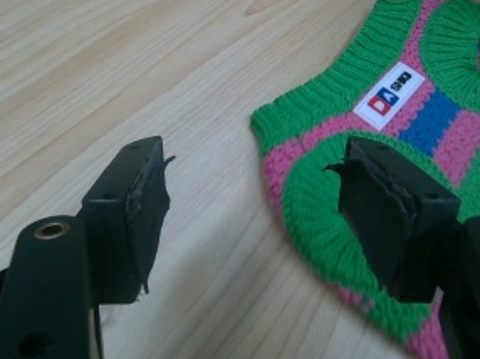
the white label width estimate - 15 mm
